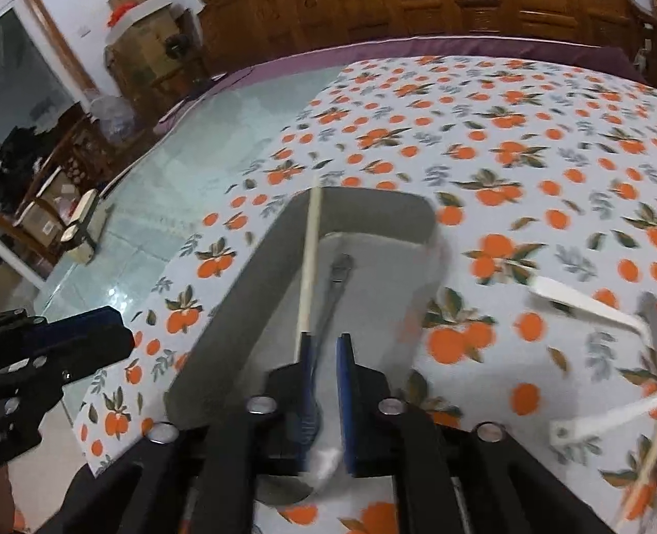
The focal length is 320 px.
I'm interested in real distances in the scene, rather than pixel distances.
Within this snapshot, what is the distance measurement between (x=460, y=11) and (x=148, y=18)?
1658mm

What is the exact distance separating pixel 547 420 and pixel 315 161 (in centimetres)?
35.3

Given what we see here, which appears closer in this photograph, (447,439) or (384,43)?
(447,439)

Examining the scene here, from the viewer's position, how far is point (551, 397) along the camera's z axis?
0.146 metres

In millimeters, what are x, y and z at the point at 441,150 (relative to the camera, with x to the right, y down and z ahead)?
(120, -123, 308)

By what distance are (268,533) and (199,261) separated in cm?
28.1

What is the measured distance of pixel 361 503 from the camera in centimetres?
15.1

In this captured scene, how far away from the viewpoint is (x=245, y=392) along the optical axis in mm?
219

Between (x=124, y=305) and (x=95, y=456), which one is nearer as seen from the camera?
(x=95, y=456)

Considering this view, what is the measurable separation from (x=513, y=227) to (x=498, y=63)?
1.267ft

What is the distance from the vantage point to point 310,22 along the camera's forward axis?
1105 millimetres

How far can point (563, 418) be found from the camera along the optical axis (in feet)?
0.443

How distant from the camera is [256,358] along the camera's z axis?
23.5cm

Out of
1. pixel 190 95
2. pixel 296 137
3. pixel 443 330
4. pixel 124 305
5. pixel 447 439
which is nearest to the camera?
pixel 447 439

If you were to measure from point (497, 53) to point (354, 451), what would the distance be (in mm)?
998

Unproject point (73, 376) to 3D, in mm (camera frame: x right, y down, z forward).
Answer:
(-109, 48, 98)

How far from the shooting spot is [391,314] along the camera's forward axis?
0.218 meters

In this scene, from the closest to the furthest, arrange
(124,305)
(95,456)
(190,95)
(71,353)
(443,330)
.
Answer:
(71,353) < (443,330) < (95,456) < (124,305) < (190,95)

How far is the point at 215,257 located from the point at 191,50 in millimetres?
1812

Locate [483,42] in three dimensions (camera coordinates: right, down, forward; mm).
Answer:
(494, -710, 729)

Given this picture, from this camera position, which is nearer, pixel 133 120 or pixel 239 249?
pixel 239 249

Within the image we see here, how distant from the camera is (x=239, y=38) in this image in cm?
133.2

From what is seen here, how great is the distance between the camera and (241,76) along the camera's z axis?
51.49 inches
